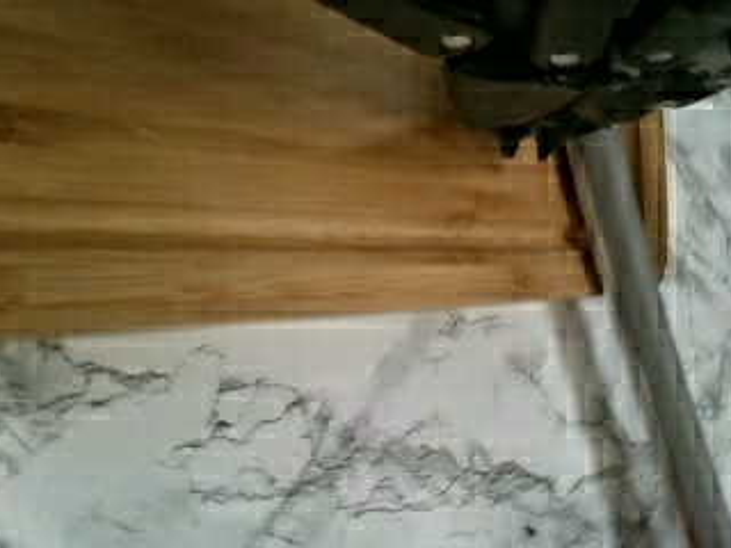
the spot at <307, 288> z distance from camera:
6.3 in
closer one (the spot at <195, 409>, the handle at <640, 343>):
the spot at <195, 409>
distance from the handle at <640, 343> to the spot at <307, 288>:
4.3 in
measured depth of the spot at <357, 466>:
7.2 in
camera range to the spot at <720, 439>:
11.4 in
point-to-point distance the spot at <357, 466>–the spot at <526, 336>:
3.0 in
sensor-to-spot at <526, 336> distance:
8.9 in
